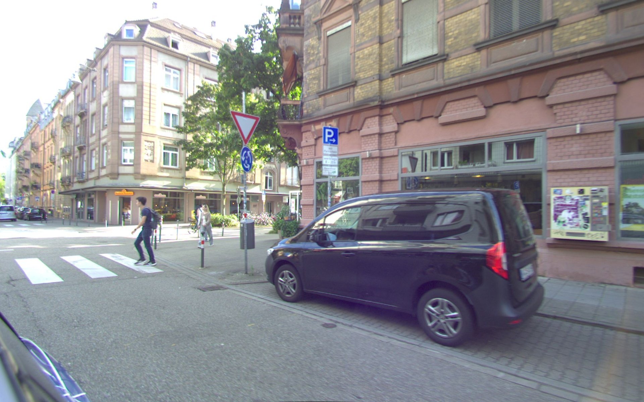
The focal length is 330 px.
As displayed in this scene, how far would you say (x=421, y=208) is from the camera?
418 cm

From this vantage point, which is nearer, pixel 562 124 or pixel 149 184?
pixel 562 124

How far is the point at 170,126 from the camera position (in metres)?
30.9

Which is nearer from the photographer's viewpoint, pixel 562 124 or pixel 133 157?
pixel 562 124

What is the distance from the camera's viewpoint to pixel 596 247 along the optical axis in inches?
258

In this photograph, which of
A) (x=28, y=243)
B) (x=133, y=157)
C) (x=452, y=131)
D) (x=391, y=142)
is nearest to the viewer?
(x=452, y=131)

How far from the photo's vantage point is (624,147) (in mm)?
6373

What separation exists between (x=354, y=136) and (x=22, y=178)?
90380 millimetres

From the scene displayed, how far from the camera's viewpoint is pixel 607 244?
21.0 ft

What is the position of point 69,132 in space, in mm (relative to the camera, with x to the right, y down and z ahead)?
(-30422, -8003, 41098)

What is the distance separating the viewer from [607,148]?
647 cm

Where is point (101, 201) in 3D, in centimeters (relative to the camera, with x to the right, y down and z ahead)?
(-2033, 11, 3149)

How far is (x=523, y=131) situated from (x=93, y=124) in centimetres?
3879

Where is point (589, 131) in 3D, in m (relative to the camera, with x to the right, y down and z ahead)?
(5.45, -1.34, 6.70)

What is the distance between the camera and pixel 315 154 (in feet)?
38.8

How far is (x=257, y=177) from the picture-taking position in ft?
123

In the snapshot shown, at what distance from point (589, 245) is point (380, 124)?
576cm

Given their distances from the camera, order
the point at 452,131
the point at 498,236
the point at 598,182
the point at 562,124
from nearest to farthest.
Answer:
the point at 498,236 < the point at 598,182 < the point at 562,124 < the point at 452,131

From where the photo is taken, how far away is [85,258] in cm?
942

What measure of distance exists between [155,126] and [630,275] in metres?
31.9

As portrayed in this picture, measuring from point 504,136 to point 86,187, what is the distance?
39606mm

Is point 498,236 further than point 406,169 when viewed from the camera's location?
No

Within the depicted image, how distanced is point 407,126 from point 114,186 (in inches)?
1028
